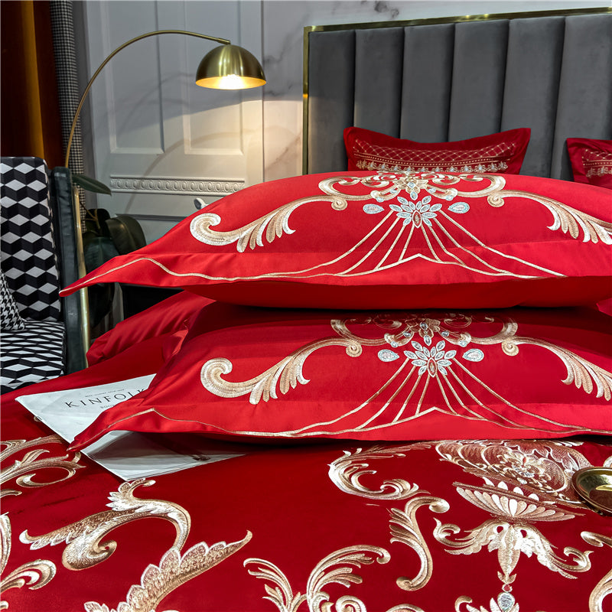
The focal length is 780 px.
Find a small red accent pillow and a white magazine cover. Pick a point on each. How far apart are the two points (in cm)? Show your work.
Small red accent pillow: at (437, 153), depth: about 213.9 cm
White magazine cover: at (125, 443), depth: about 118.8 cm
Difference across the image: about 89.9 cm
Depth difference = 213.9 - 118.8 = 95.1 cm
Total distance = sqrt(difference across the image^2 + depth difference^2) = sqrt(89.9^2 + 95.1^2) = 130.9 cm
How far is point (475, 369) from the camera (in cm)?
119.2
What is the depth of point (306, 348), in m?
1.205
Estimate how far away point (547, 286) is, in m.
1.233
